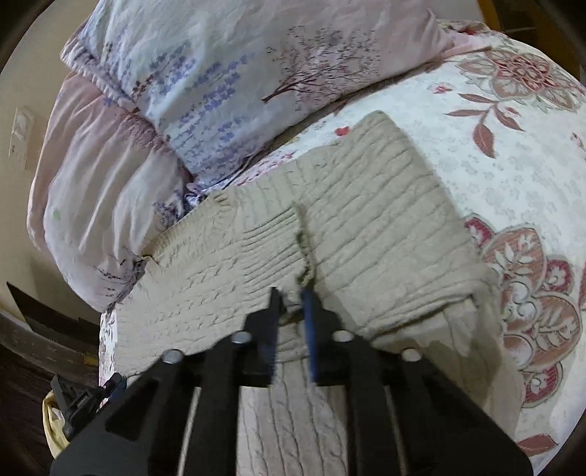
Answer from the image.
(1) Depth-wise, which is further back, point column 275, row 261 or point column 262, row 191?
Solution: point column 262, row 191
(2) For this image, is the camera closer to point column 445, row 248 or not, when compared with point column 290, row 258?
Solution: yes
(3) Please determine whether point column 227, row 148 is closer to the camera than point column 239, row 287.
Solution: no
